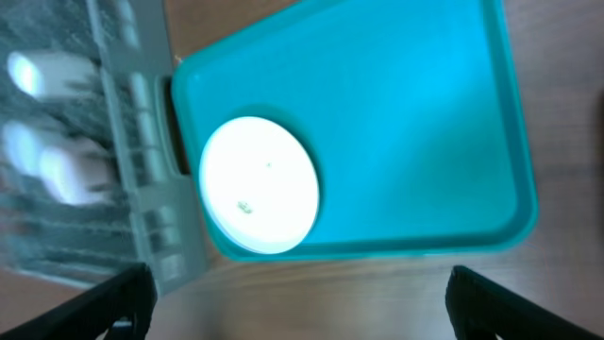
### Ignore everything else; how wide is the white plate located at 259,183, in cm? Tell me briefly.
The width of the white plate located at 259,183 is 18.8 centimeters.

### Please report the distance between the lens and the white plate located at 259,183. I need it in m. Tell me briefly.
The distance between the lens and the white plate located at 259,183 is 0.417 meters.

